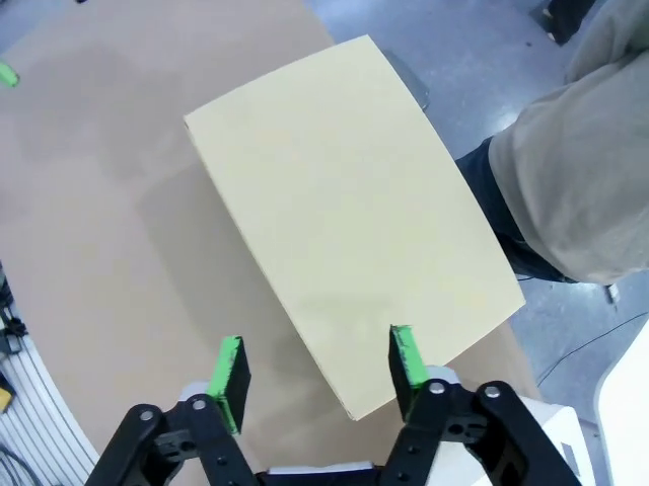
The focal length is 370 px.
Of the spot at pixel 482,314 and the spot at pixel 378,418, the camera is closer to the spot at pixel 482,314.
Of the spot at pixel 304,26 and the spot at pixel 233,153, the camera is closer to the spot at pixel 233,153.
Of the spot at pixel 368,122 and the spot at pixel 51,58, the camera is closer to the spot at pixel 368,122.
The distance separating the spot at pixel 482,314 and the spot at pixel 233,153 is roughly 28.3 cm.
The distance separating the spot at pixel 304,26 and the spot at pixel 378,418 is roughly 55.7 cm.
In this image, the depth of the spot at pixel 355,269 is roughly 32.5 cm.
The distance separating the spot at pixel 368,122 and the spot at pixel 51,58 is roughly 54.6 cm.
